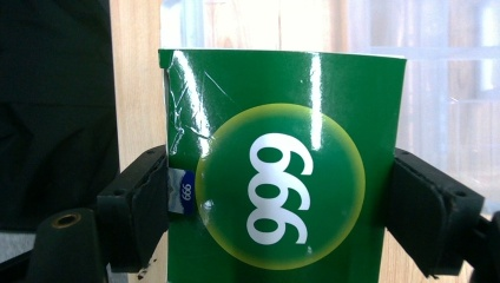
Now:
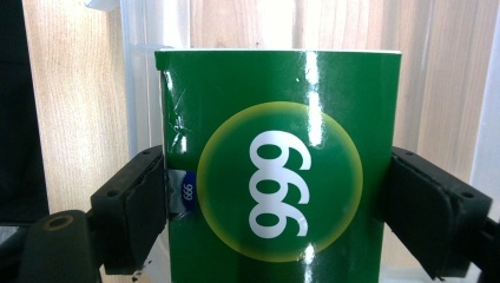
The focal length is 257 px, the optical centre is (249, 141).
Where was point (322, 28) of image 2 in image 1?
hidden
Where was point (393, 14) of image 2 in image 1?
hidden
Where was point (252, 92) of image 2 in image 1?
moved
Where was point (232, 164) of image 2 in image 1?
moved
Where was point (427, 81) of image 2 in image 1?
hidden
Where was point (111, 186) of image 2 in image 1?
on the gripper
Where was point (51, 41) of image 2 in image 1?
[129, 93]
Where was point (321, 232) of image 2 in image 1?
moved
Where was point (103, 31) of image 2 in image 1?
[160, 85]
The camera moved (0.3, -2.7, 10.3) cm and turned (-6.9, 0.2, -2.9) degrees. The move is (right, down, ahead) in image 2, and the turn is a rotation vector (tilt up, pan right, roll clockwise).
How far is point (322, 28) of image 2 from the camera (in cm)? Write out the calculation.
Same point in image 1: hidden, so can't triangulate
Depth ~ 18.3 cm
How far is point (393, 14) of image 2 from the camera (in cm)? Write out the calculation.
Same point in image 1: hidden, so can't triangulate
Depth ~ 18.4 cm
